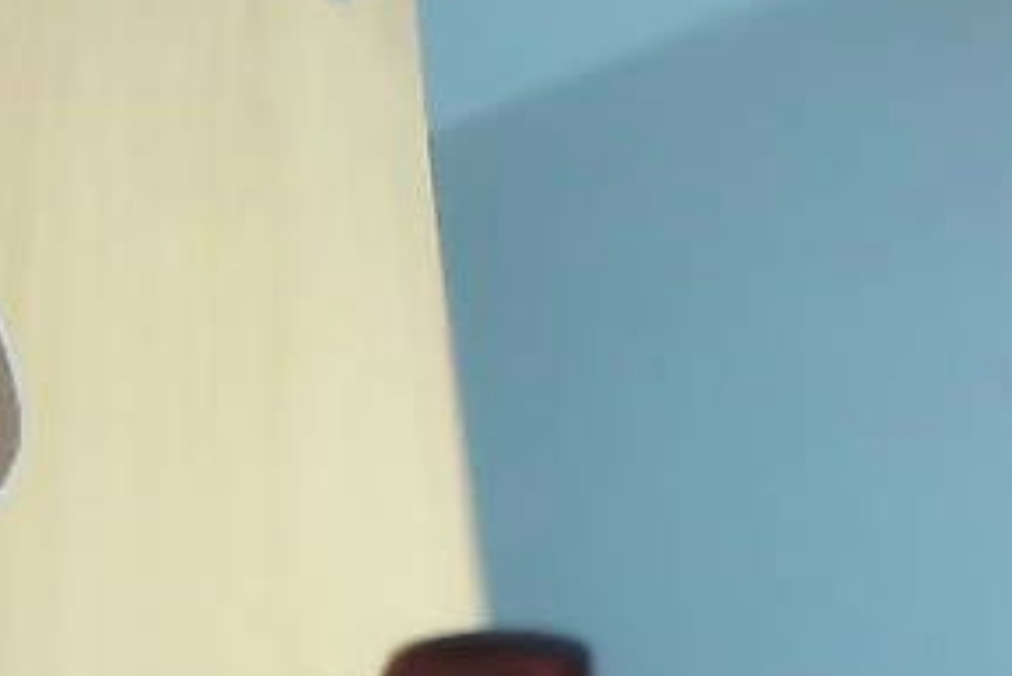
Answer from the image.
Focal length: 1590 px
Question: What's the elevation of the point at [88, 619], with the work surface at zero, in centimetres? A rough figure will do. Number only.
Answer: 0

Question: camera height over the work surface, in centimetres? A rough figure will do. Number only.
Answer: 31

